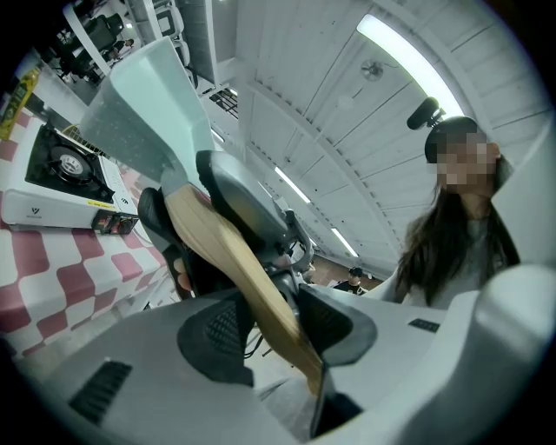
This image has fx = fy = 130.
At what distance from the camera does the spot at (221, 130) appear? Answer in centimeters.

About 403.9 cm

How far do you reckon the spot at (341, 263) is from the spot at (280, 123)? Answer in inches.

About 189.7 in

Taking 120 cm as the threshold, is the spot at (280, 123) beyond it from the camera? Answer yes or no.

Yes

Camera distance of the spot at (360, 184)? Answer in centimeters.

About 205.3 cm

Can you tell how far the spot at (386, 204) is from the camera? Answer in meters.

About 1.955 m

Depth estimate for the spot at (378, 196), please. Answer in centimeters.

About 198.9 cm

